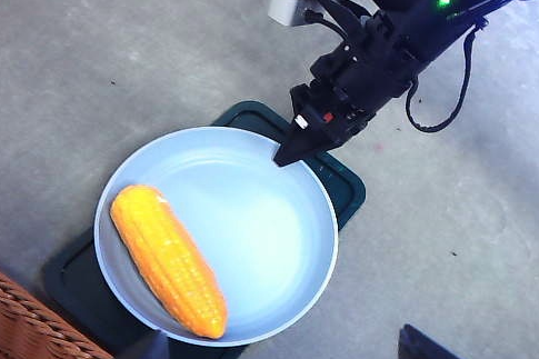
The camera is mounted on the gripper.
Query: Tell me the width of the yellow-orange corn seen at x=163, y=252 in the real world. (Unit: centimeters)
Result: 4.7 cm
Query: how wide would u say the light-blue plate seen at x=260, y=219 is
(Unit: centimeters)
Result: 20.6 cm
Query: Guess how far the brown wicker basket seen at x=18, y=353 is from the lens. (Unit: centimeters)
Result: 36.1 cm
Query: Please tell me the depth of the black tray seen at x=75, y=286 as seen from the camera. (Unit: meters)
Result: 0.408 m
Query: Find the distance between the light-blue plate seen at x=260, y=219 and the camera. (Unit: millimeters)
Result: 470 mm
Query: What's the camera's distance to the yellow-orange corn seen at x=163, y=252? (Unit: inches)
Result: 15.7 in
